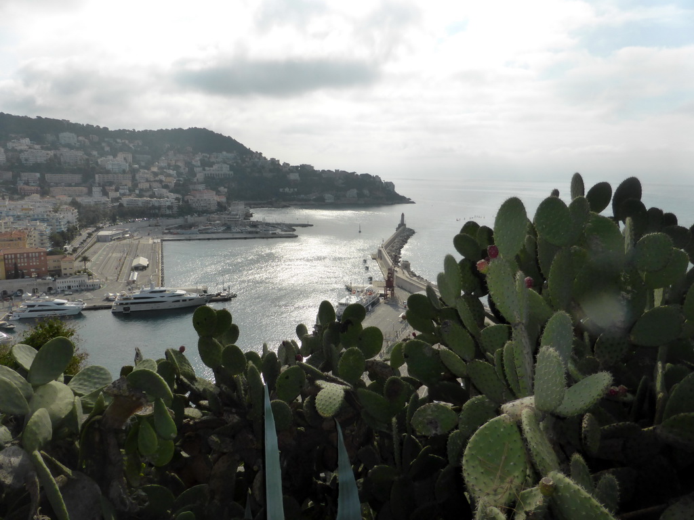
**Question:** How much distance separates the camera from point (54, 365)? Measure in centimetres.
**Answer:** From the lens, point (54, 365) is about 229.1 cm away.

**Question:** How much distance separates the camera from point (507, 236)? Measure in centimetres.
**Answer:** From the lens, point (507, 236) is about 226.6 cm away.

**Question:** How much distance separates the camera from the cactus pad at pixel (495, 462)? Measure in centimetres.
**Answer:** From the lens, the cactus pad at pixel (495, 462) is about 213.1 cm away.

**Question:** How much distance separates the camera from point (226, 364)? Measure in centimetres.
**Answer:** From the lens, point (226, 364) is about 243.1 cm away.

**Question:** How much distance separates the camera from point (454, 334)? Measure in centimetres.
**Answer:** From the lens, point (454, 334) is about 235.9 cm away.

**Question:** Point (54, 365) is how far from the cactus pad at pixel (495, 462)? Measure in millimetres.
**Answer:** The straight-line distance between the cactus pad at pixel (495, 462) and point (54, 365) is 1543 mm.

